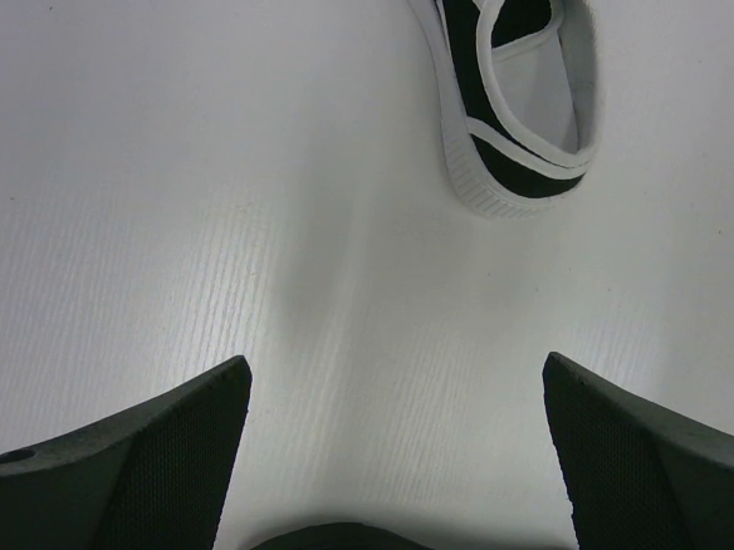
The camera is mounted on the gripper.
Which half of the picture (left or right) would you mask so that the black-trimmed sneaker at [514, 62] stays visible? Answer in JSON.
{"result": "left"}
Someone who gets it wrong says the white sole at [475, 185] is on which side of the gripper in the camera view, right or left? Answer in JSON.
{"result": "left"}
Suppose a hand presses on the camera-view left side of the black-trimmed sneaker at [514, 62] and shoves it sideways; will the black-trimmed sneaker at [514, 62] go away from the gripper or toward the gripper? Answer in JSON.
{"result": "away from the gripper"}
